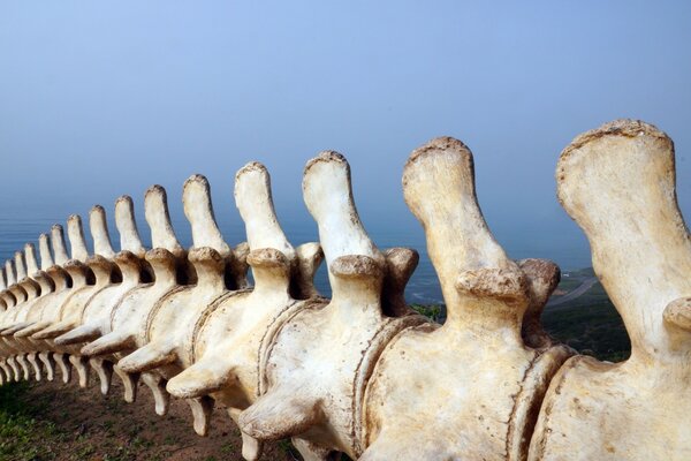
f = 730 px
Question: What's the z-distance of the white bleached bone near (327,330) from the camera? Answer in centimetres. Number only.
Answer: 157.9

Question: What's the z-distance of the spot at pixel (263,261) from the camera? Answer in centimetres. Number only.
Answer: 176.7

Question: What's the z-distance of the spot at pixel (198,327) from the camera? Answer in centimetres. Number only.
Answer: 192.7

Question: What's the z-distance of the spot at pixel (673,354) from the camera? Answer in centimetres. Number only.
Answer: 114.1

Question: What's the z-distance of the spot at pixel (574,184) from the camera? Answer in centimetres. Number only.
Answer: 124.9

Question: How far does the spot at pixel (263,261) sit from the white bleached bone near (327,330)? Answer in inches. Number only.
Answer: 11.2

